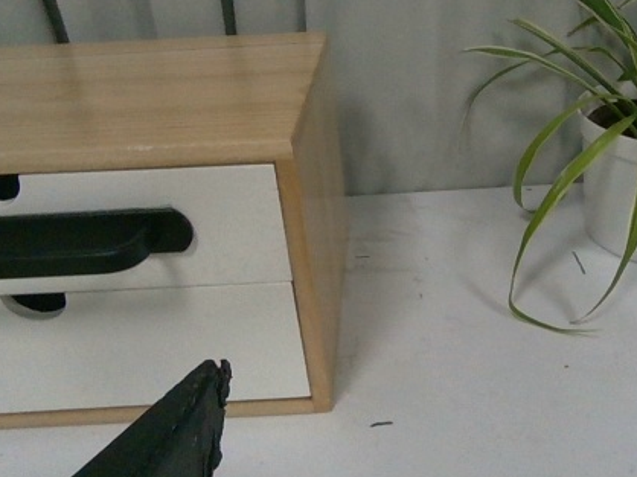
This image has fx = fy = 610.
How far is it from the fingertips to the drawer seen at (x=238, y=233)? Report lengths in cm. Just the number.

27.1

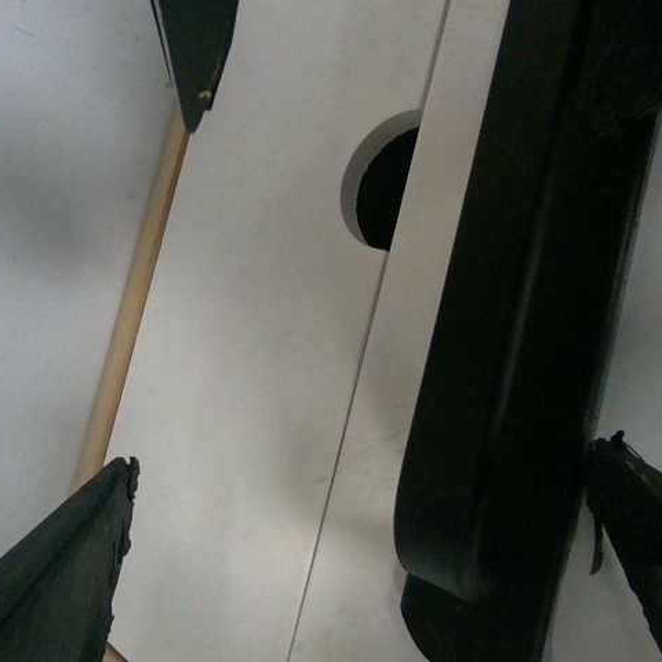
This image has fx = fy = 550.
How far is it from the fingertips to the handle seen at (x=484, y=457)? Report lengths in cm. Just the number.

2.7

